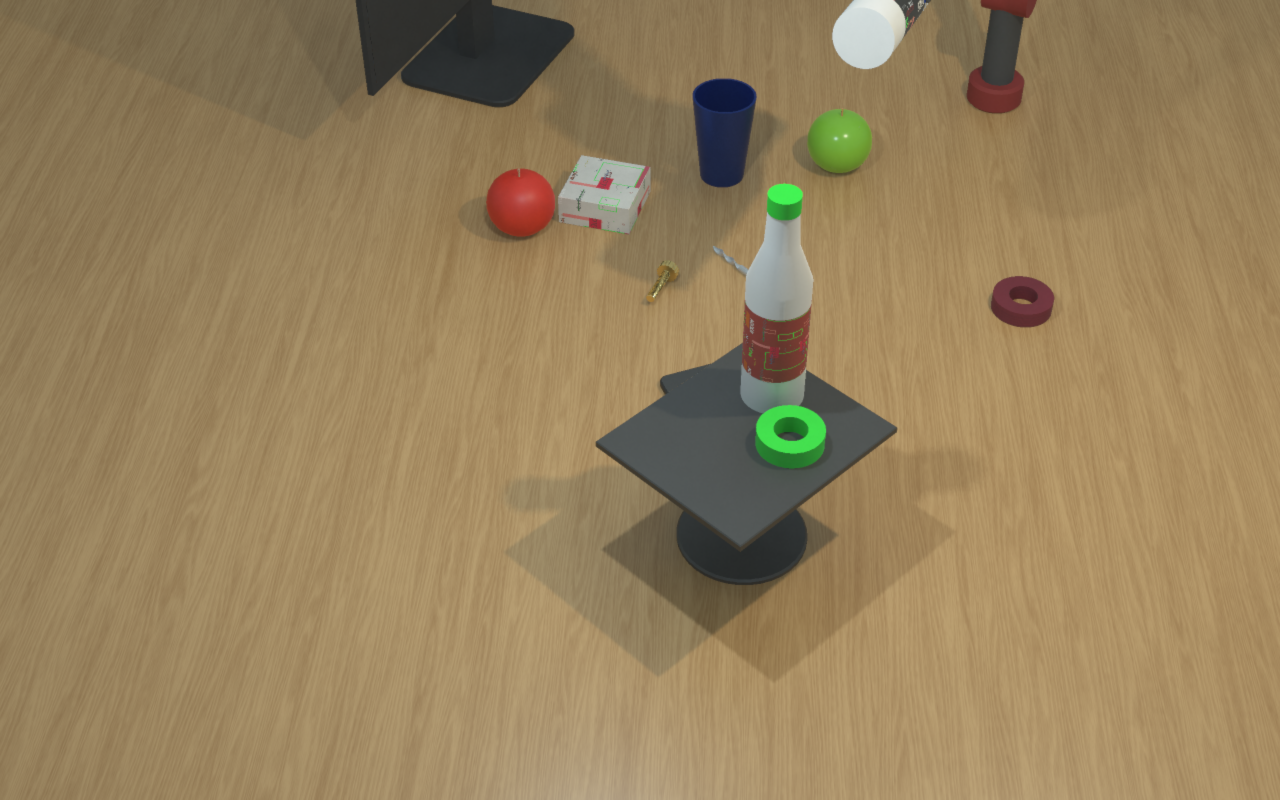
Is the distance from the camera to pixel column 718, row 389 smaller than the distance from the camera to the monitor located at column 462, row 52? Yes
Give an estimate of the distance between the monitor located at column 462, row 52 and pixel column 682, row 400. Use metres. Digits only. 0.88
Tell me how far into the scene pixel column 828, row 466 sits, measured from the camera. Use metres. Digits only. 1.55
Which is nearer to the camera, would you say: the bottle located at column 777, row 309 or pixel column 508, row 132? bottle located at column 777, row 309
